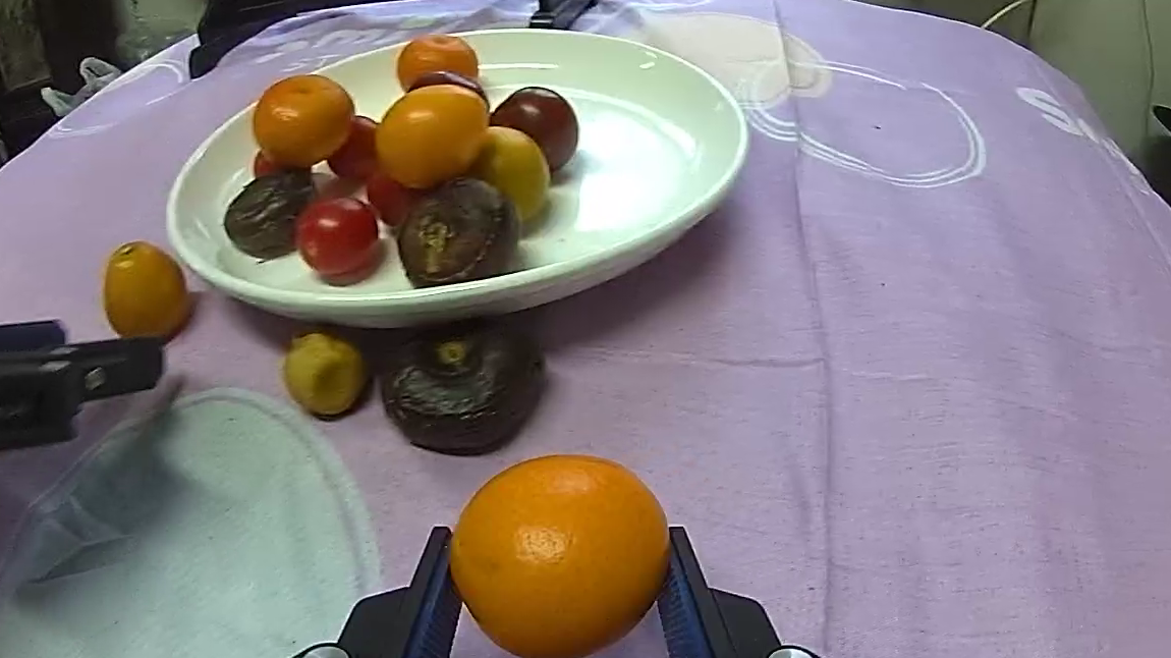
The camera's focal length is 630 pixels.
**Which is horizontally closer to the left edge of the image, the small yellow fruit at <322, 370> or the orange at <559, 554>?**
The small yellow fruit.

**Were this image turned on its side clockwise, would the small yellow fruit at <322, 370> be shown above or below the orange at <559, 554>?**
Above.

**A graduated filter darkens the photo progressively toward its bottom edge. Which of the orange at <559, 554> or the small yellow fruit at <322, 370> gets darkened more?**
The orange.

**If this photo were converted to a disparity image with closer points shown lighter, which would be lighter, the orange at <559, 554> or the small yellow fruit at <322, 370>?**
The orange.

